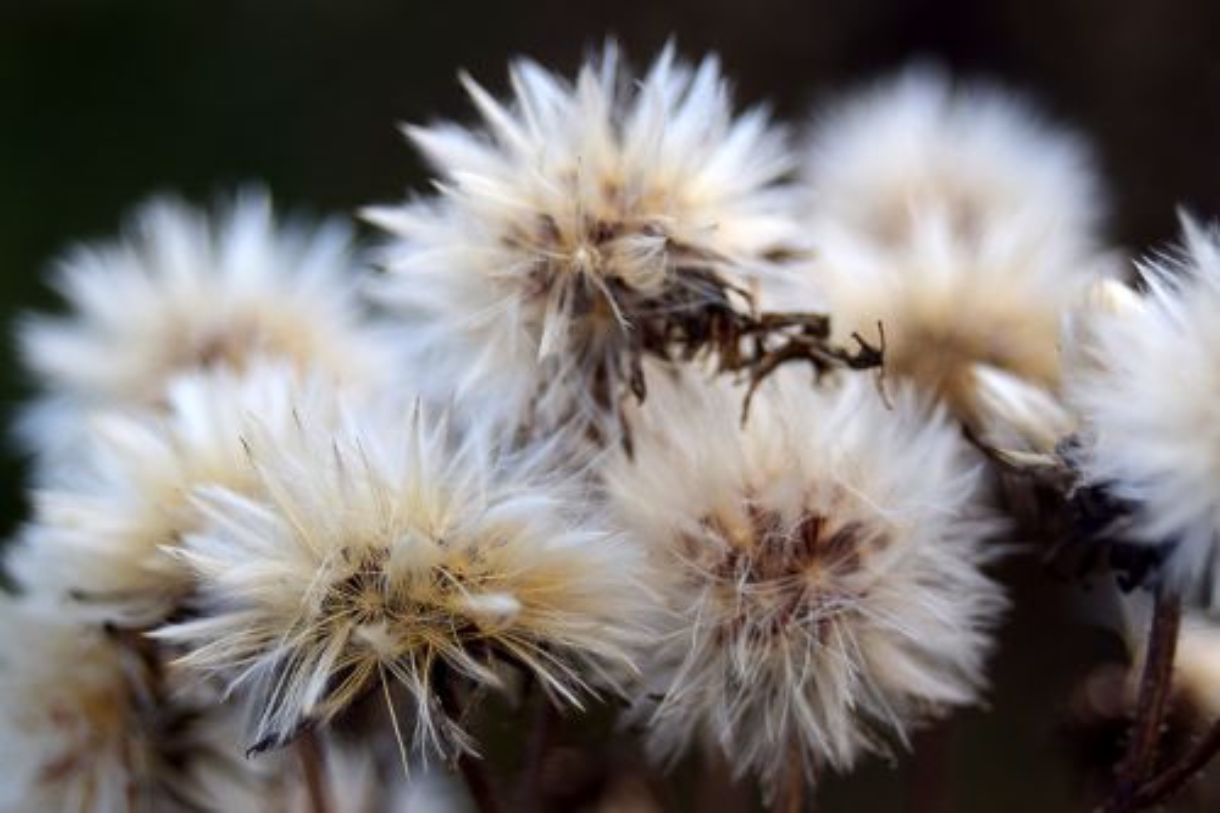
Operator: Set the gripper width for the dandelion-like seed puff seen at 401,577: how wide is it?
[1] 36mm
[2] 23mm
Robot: [2] 23mm
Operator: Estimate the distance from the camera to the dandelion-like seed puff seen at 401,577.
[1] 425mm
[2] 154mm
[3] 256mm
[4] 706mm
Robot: [2] 154mm
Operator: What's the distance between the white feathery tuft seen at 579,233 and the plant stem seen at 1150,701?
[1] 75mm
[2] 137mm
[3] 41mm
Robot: [3] 41mm
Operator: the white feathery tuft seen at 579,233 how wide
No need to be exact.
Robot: 24mm.
